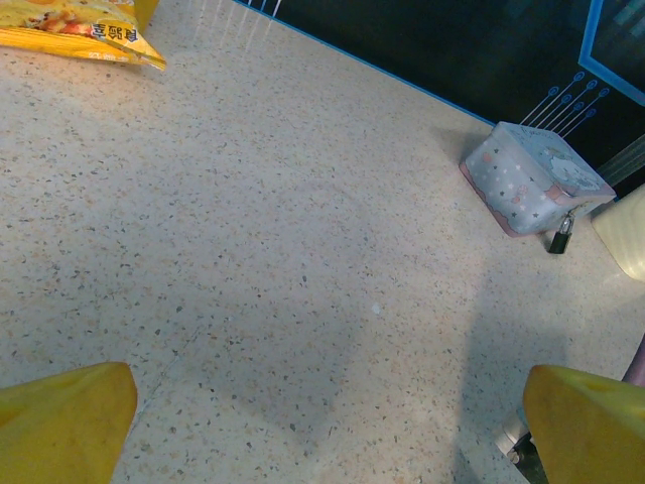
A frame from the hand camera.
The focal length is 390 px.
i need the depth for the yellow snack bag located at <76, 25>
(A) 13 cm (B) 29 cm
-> (B)
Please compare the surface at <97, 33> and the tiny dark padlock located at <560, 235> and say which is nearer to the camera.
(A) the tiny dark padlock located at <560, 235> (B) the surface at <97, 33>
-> (B)
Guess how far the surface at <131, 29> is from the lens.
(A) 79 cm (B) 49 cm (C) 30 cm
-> (C)
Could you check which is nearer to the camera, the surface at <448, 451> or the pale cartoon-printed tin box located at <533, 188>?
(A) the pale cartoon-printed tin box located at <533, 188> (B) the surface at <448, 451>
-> (B)
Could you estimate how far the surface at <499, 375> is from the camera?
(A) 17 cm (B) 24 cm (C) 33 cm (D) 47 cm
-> (C)
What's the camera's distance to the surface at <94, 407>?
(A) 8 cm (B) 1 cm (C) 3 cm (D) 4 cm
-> (A)
